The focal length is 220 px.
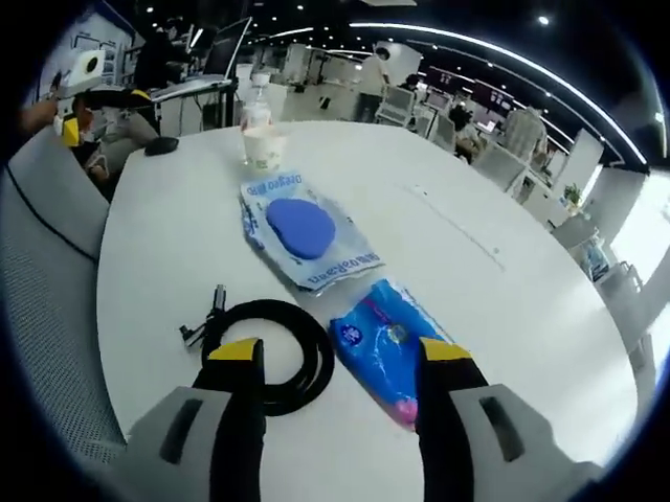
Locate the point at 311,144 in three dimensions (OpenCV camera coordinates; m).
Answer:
(-0.070, -0.257, 0.513)

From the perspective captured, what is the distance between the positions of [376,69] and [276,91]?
202.2 cm

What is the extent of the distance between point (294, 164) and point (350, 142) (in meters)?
0.246

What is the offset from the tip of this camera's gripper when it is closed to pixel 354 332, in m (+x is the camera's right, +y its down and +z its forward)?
(0.002, 0.018, 0.053)

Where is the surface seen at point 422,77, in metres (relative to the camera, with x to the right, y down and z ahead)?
(1.342, -2.739, 2.621)

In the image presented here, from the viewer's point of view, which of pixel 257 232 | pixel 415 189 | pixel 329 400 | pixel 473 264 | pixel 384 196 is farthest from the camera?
pixel 415 189

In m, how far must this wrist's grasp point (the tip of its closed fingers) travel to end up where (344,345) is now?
0.054

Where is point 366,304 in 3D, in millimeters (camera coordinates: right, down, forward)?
(25, 52, 193)

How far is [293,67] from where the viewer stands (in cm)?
411.2

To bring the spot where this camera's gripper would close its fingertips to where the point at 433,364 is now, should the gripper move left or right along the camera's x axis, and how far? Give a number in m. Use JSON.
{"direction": "right", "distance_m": 0.029}

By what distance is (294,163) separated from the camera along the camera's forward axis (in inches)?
16.52

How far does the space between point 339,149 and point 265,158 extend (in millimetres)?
271

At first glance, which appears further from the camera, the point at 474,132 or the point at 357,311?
the point at 474,132

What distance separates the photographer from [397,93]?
2.341m

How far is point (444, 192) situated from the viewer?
1.580ft

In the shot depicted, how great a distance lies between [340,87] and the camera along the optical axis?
12.925ft

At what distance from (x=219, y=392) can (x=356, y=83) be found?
4.009 meters

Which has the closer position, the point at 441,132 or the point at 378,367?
the point at 378,367

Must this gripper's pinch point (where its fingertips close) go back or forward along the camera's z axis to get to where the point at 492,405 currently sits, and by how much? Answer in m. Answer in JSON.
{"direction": "back", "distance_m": 0.084}

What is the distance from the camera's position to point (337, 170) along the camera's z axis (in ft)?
1.404

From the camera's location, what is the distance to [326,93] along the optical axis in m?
4.279

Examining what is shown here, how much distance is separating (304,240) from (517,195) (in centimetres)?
296.6

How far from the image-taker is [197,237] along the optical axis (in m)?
0.235

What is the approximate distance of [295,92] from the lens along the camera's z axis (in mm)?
4561

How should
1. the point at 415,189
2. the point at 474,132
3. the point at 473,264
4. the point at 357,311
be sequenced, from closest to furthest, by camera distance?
the point at 357,311
the point at 473,264
the point at 415,189
the point at 474,132

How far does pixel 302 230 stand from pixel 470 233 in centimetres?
31.9

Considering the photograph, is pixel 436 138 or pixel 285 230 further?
pixel 436 138
